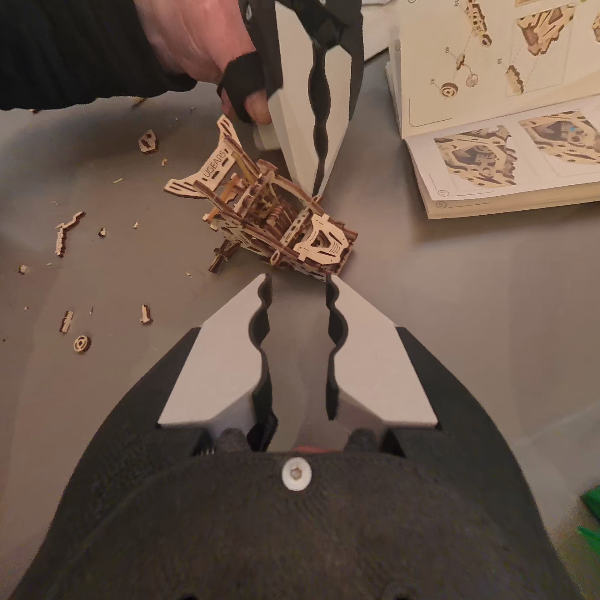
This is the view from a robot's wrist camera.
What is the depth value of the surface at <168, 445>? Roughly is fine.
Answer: 6 cm
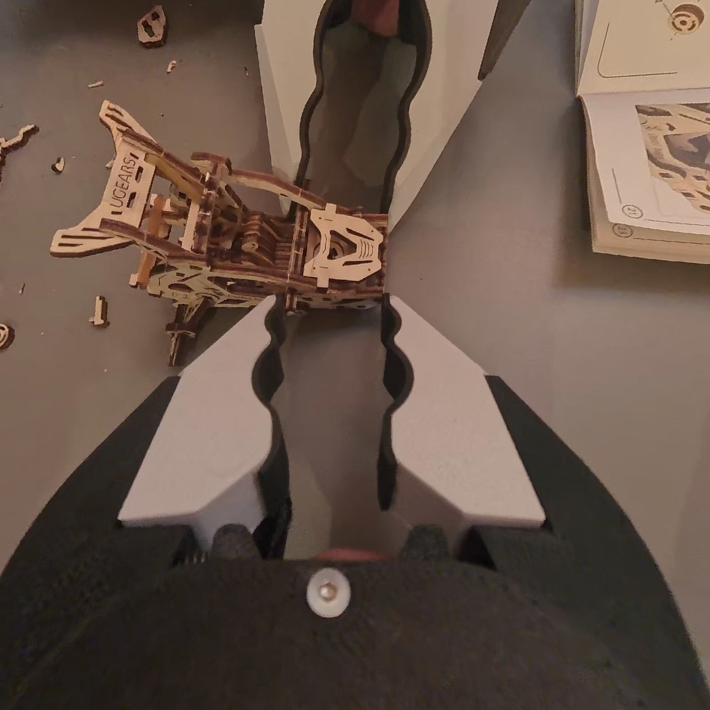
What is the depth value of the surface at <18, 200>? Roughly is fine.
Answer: 21 cm
